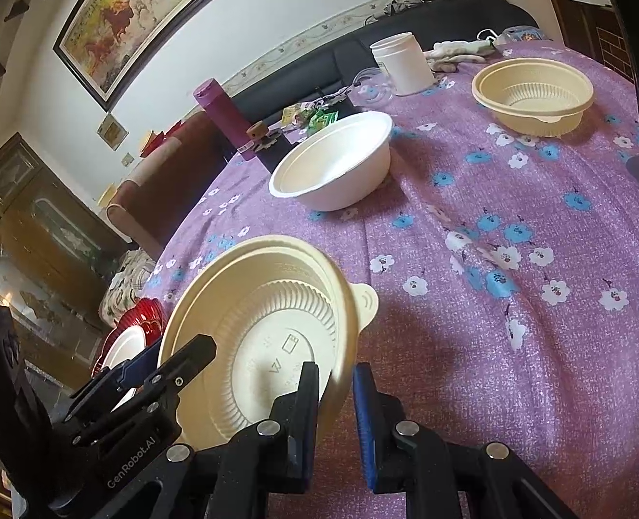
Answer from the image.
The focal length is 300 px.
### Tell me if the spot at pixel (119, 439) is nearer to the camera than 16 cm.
yes

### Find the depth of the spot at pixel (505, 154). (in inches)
9 in from the camera.

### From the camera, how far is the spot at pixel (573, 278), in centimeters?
Approximately 14 cm.

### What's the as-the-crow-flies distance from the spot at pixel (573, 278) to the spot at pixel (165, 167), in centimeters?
About 172 cm.

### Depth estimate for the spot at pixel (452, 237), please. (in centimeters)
Looks like 18 cm.

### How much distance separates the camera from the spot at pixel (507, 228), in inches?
The depth is 7 in.

